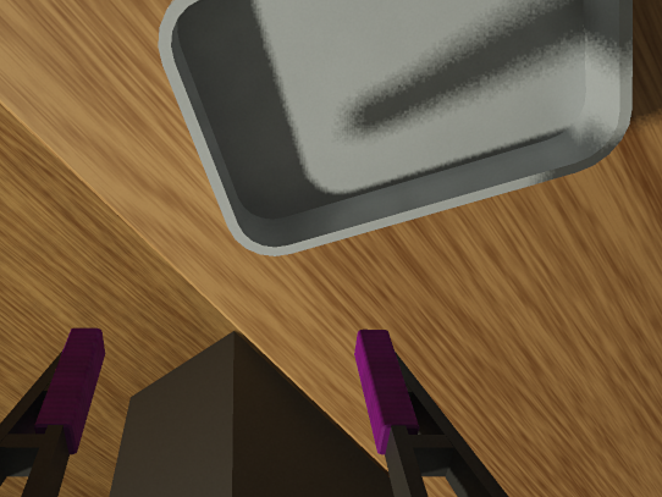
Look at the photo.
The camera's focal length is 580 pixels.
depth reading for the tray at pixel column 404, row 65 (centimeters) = 18
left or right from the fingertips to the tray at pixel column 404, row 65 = right
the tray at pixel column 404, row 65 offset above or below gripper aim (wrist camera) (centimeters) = up 5
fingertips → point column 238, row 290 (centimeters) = 7
